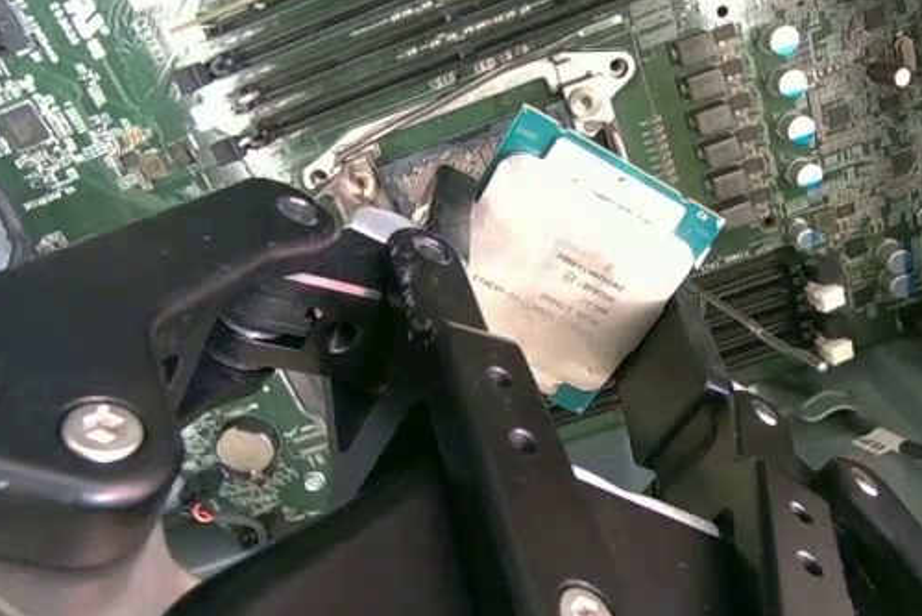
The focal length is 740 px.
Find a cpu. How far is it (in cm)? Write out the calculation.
Position in the image: (586, 269)
Opposite edges: (472, 212), (655, 319)
Apparent size = sqrt((655 - 472)^2 + (319 - 212)^2) = 212 px
Physical size ≈ 4.3 cm
Distance from the camera = focal length * physical size / apparent size = 740 * 4.3 / 212 = 15.0 cm
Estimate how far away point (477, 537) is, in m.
0.070
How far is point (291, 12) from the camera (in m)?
0.199
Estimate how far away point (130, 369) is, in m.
0.069
